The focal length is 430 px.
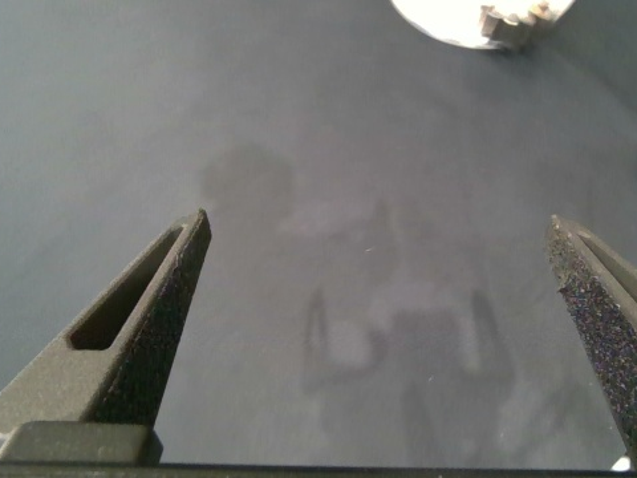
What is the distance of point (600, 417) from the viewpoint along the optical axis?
0.832ft

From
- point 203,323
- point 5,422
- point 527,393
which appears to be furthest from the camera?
point 203,323

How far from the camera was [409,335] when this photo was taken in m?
0.278

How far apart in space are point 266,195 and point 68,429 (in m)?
0.250

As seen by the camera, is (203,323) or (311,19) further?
(311,19)

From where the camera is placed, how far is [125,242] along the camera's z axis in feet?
1.044

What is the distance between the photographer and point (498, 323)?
0.271 meters

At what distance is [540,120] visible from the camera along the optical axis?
28.5cm

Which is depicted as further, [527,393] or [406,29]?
[406,29]

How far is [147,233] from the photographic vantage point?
31.7 centimetres

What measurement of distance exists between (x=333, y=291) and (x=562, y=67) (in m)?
0.222

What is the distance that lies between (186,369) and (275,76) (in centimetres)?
21.8

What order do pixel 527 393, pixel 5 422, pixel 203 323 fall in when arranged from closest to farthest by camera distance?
pixel 5 422 < pixel 527 393 < pixel 203 323

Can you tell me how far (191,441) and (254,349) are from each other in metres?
0.073

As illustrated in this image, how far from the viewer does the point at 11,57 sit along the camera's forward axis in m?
0.359

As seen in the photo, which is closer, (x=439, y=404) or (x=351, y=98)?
(x=439, y=404)

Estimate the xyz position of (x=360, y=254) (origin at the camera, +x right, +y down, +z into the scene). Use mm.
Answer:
(29, 10, 291)

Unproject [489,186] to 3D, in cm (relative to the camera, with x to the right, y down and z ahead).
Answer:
(11.5, -3.5, 28.4)

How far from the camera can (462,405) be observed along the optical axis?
267 mm

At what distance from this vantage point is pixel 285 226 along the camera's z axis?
301 millimetres

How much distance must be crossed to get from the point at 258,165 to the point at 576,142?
220mm

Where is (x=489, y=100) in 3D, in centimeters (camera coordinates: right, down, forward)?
(11.9, -9.7, 29.3)
